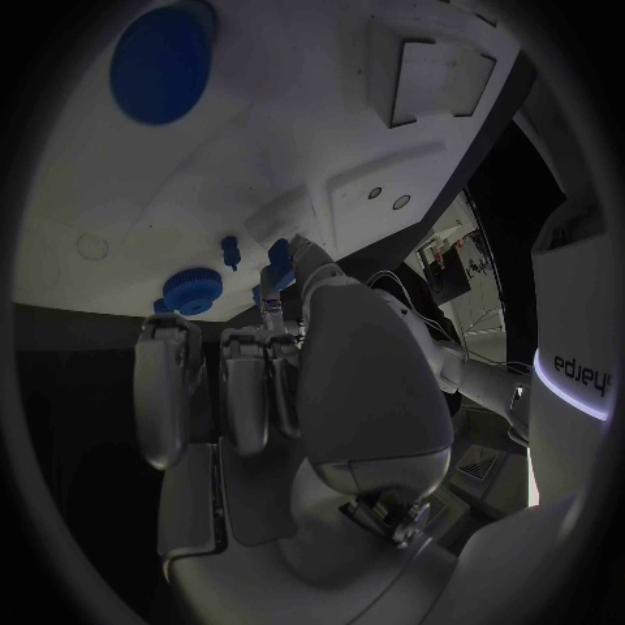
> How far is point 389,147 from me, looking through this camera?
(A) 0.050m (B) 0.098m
B
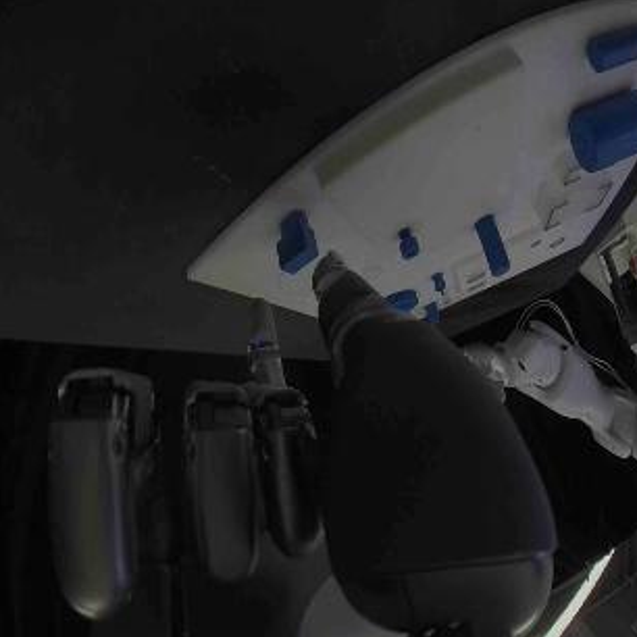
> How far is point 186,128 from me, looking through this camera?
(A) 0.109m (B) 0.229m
A
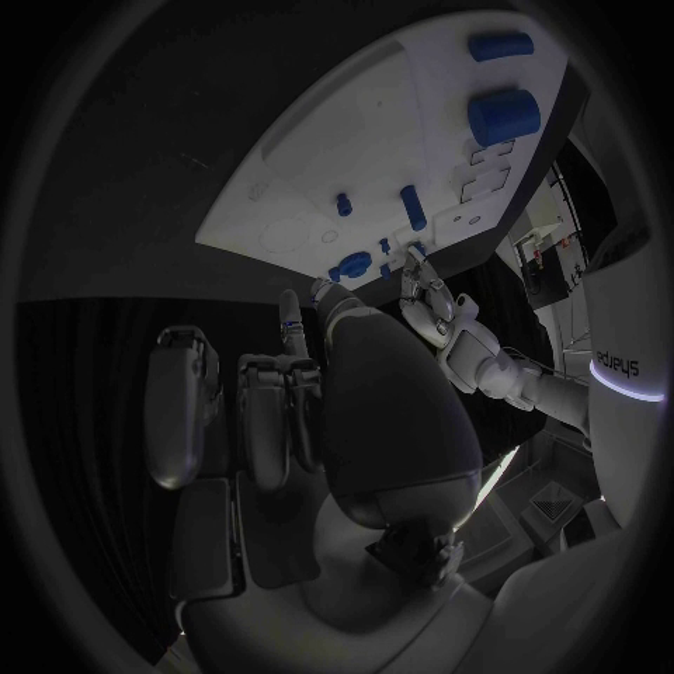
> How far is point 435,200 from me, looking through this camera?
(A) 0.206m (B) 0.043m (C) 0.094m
A
